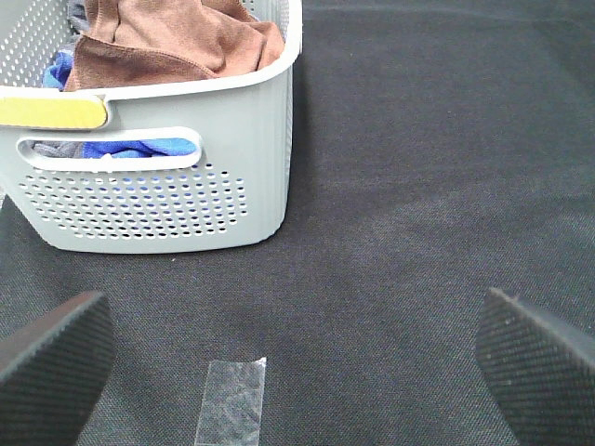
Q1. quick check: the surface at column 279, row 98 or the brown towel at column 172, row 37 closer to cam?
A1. the surface at column 279, row 98

